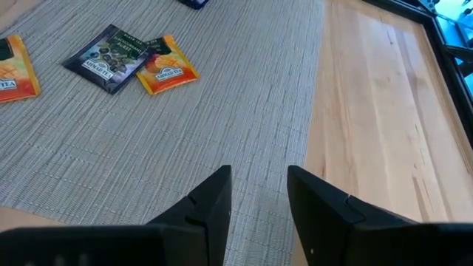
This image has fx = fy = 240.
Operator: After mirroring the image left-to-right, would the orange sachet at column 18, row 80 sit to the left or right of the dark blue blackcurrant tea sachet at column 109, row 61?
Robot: right
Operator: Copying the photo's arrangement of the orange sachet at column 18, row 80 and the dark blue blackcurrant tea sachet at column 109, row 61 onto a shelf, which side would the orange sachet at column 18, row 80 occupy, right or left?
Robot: left
